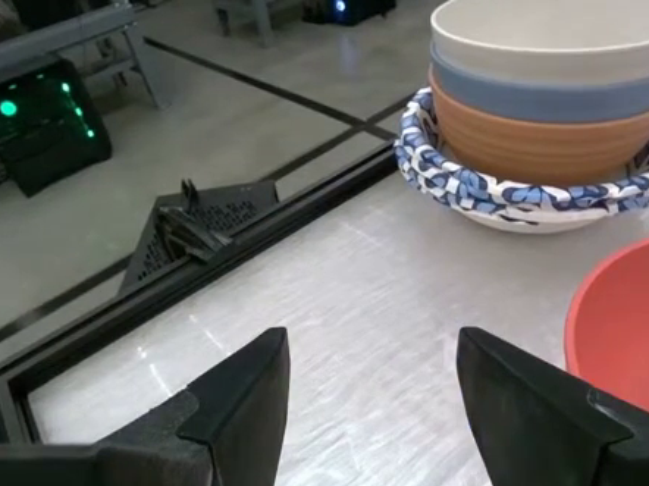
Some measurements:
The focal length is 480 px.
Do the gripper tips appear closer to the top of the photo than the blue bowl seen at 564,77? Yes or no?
no

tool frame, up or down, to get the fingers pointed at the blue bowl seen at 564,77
up

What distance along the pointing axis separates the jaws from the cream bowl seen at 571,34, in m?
0.267 m

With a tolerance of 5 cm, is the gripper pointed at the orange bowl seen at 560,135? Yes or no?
no

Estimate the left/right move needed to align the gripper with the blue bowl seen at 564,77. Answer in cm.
right 10.9 cm

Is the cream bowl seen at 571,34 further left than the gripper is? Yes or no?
no

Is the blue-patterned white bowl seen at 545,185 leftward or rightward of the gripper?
right

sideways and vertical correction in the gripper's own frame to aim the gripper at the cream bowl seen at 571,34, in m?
right 0.158 m and up 0.094 m

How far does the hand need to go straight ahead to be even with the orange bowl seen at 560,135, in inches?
6.7 in

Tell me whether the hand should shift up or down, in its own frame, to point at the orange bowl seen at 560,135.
up

